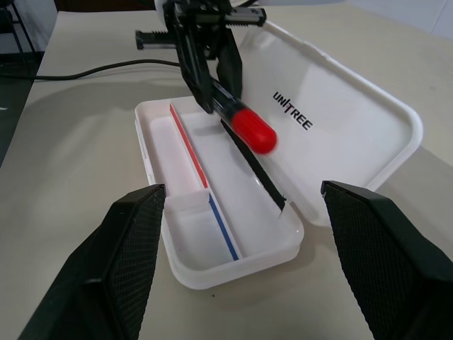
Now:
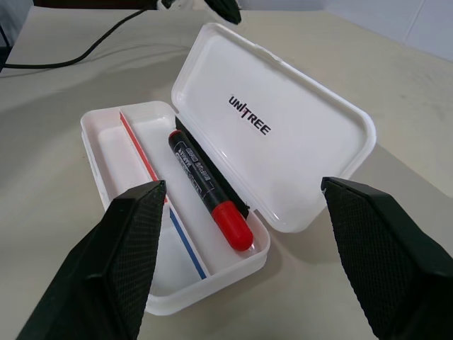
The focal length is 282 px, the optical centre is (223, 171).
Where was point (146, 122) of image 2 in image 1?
[193, 114]
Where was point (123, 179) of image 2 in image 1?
[168, 163]
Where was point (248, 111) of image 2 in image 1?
[291, 106]
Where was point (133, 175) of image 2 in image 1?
[177, 160]
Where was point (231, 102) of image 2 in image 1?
[275, 97]
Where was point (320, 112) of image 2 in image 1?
[364, 109]
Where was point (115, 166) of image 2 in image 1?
[162, 152]
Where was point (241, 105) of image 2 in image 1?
[285, 101]
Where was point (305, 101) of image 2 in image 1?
[349, 98]
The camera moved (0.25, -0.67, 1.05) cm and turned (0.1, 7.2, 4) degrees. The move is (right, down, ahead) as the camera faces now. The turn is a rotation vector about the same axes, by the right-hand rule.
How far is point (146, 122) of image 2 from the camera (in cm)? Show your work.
Match in image 1: (193, 114)
Lens distortion: small
With the camera's turn undone = (193, 114) rotated by (-0.1, -7.2, -4) degrees = (153, 117)
Shift in x = 153 − 146 = 7 px, too small to triangulate
Depth ≈ 24.8 cm
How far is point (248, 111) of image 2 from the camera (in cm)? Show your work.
Match in image 1: (291, 106)
Lens distortion: small
With the camera's turn undone = (291, 106) rotated by (-0.1, -7.2, -4) degrees = (250, 105)
Shift in y = 105 − 111 = -6 px, too small to triangulate
Depth ≈ 18.8 cm
